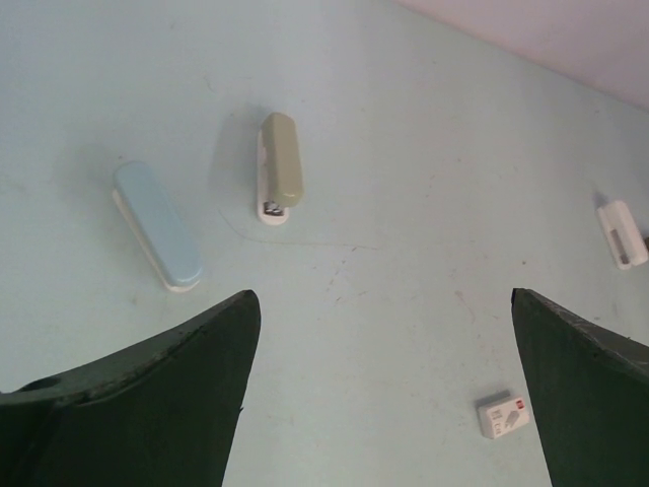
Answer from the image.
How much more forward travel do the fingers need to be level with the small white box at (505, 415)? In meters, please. The axial distance from the jaws to the small white box at (505, 415) is 0.071 m.
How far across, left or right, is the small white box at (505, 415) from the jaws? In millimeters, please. For the fingers to line up with the small white box at (505, 415), the hand should shift 124 mm right.
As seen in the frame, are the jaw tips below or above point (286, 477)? In the frame, the jaw tips are above point (286, 477).
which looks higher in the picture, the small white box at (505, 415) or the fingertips The fingertips are higher in the picture.
